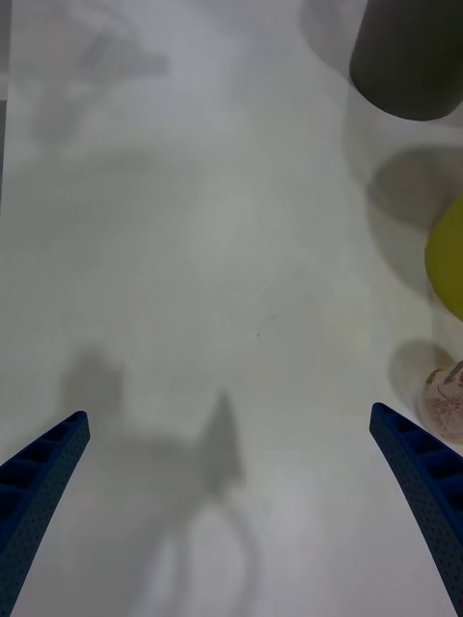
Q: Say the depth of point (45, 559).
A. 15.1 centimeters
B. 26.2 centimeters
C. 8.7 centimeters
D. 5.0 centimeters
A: B
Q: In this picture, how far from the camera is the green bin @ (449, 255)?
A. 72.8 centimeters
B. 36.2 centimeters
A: B
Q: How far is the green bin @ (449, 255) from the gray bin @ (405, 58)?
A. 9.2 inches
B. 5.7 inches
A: A
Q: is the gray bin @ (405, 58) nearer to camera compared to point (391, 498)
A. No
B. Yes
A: A
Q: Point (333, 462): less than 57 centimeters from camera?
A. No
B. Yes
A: B
